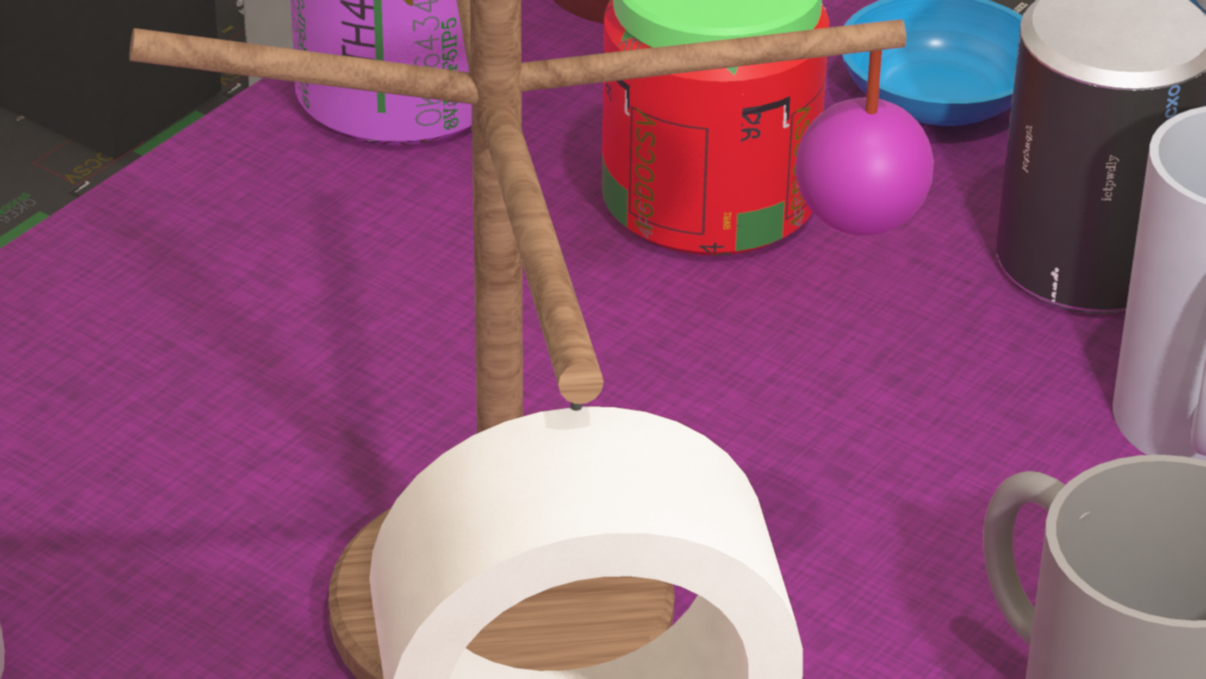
Q1. Determine the physical width of the ball.
A1. 1.7 inches.

Q2. How far do you reckon the ball at <864, 167> is from the can at <1090, 140>?
A2. 8.9 inches.

